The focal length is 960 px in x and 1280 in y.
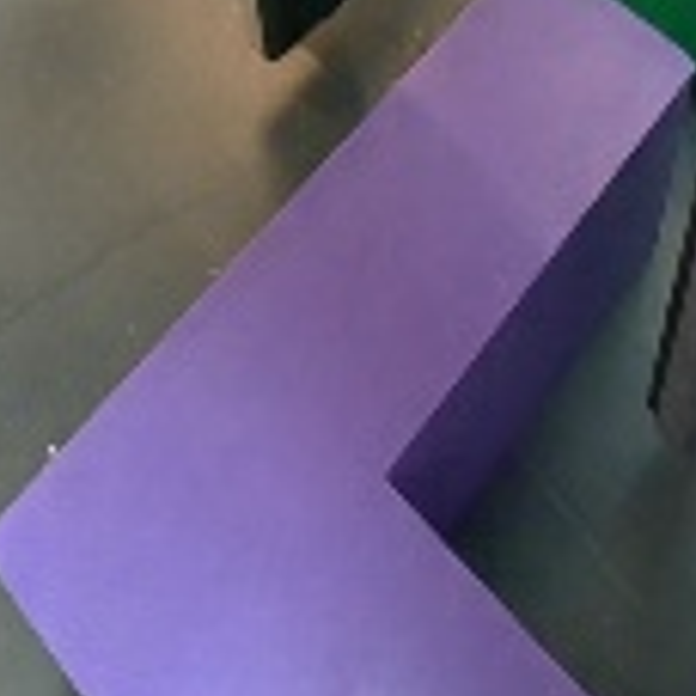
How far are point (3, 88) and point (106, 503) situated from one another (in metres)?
0.094

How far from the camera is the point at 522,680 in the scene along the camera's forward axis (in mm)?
97

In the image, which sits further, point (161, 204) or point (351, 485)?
point (161, 204)

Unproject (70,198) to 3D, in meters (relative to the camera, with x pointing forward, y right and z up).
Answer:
(0.169, -0.048, 0.019)

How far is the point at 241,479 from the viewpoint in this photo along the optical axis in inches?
4.30

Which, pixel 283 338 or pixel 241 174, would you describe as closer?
pixel 283 338

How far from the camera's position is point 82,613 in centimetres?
10.4

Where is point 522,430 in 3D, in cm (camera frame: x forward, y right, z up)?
(14.1, 2.6, -0.9)

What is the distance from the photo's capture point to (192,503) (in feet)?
0.357

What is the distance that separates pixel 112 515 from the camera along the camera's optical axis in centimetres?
10.9

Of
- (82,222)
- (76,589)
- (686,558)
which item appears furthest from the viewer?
(82,222)

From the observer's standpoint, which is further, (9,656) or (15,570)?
(9,656)

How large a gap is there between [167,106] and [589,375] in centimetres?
8.4

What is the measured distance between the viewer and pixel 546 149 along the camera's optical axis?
0.125m

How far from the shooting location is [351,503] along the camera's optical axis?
0.350 feet

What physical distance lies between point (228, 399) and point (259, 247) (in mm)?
17

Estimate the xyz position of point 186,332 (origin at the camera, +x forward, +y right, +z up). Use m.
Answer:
(0.119, -0.020, 0.001)

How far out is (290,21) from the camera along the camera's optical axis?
18.0cm

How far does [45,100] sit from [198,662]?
0.346 feet

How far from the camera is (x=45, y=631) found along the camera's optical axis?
0.341ft

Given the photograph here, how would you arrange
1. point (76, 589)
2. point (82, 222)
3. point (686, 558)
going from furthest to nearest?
point (82, 222), point (686, 558), point (76, 589)

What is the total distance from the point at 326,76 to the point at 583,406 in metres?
0.068
